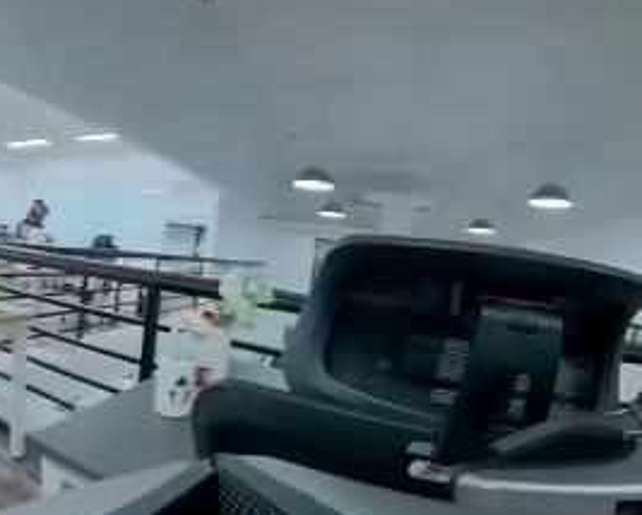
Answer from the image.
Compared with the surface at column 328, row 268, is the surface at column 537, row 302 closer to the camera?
yes
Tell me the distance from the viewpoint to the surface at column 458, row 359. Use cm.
30.3 cm
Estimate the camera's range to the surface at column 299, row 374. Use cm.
35.1 cm
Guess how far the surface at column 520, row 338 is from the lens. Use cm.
23.2 cm
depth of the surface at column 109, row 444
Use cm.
51.7 cm
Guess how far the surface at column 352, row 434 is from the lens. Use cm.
29.4 cm
